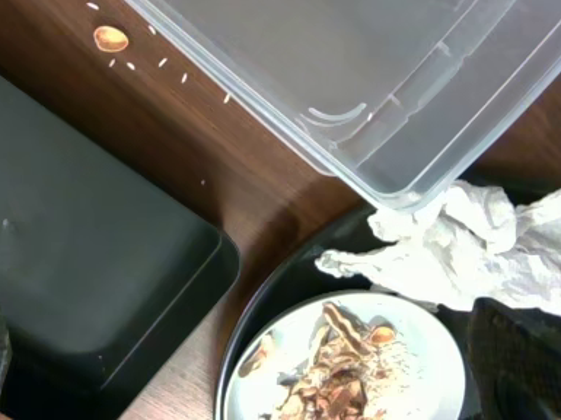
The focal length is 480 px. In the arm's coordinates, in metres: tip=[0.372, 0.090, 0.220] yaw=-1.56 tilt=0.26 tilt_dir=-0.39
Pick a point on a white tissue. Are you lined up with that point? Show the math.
White tissue: at (481, 247)
Spot straight below the gripper: (205, 136)
Gap right in the image ≈ 0.183 m
Gap up in the image ≈ -0.071 m
Image right, in the arm's axes = (cos(yaw), sin(yaw)) = (cos(-1.56), sin(-1.56)) = (0.011, -1.000)
Image up, in the arm's axes = (-sin(yaw), cos(yaw)) = (1.000, 0.011)
Move = gap right × image right + gap up × image up = 0.183 × (0.011, -1.000) + (-0.071) × (1.000, 0.011) = (-0.069, -0.184) m
New position = tip + move = (0.372, 0.090) + (-0.069, -0.184) = (0.303, -0.094) m
Distance to move = √((-0.069)² + (-0.184)²) = 0.197 m
Lined up (within 0.02 m)? 0.197 ≥ 0.02, so no
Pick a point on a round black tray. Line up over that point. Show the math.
Round black tray: at (296, 282)
Spot straight below the gripper: (205, 136)
Gap right in the image ≈ 0.066 m
Gap up in the image ≈ -0.109 m
Image right, in the arm's axes = (cos(yaw), sin(yaw)) = (cos(-1.56), sin(-1.56)) = (0.011, -1.000)
Image up, in the arm's axes = (-sin(yaw), cos(yaw)) = (1.000, 0.011)
Move = gap right × image right + gap up × image up = 0.066 × (0.011, -1.000) + (-0.109) × (1.000, 0.011) = (-0.108, -0.067) m
New position = tip + move = (0.372, 0.090) + (-0.108, -0.067) = (0.264, 0.023) m
Distance to move = √((-0.108)² + (-0.067)²) = 0.127 m
Lined up before moving (within 0.02 m)? 0.127 ≥ 0.02, so no
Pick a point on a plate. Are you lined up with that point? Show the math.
Plate: at (433, 390)
Spot straight below the gripper: (205, 136)
Gap right in the image ≈ 0.179 m
Gap up in the image ≈ -0.205 m
Image right, in the arm's axes = (cos(yaw), sin(yaw)) = (cos(-1.56), sin(-1.56)) = (0.011, -1.000)
Image up, in the arm's axes = (-sin(yaw), cos(yaw)) = (1.000, 0.011)
Move = gap right × image right + gap up × image up = 0.179 × (0.011, -1.000) + (-0.205) × (1.000, 0.011) = (-0.203, -0.181) m
New position = tip + move = (0.372, 0.090) + (-0.203, -0.181) = (0.169, -0.091) m
Distance to move = √((-0.203)² + (-0.181)²) = 0.272 m
Lined up (within 0.02 m)? 0.272 ≥ 0.02, so no
